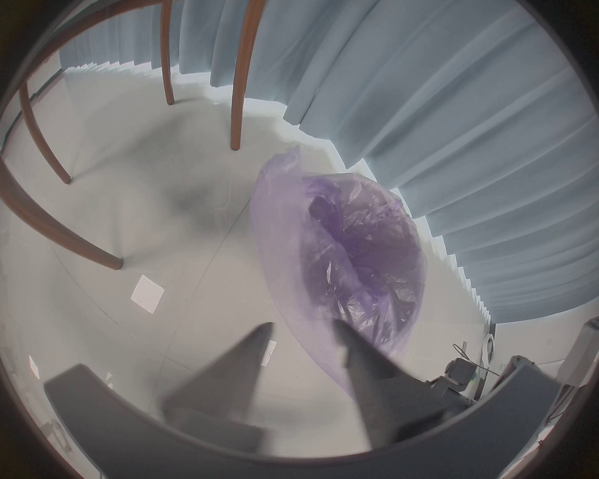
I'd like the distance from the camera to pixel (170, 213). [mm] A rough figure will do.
310

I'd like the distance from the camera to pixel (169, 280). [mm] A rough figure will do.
279

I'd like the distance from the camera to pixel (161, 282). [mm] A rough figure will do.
271

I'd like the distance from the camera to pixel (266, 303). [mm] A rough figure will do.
347

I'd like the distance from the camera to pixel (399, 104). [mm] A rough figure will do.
289

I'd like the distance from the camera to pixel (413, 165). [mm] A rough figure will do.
440

